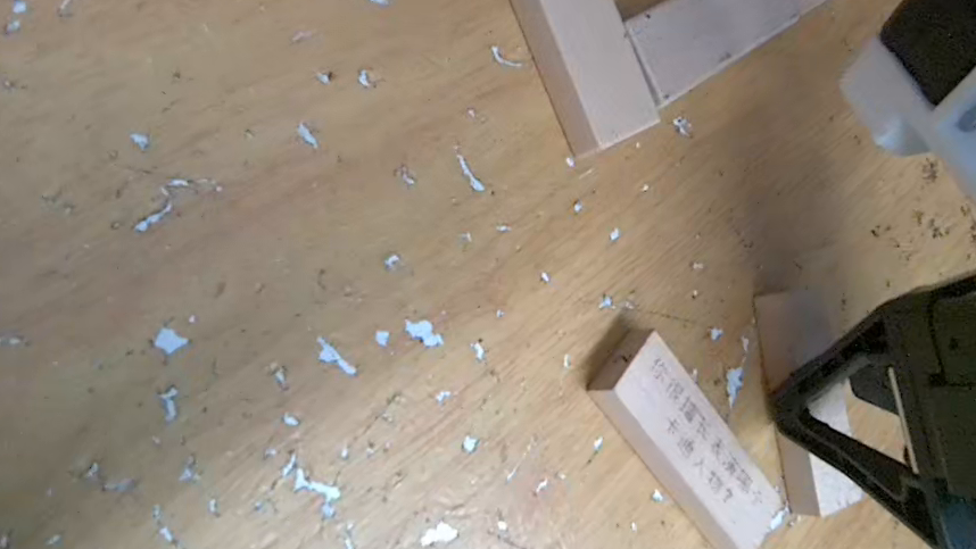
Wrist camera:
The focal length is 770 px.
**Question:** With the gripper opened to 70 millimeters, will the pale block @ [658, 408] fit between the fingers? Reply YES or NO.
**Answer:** YES

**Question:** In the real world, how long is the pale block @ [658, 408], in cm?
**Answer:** 7.8 centimeters

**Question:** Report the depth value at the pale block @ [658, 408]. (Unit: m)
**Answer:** 0.234 meters

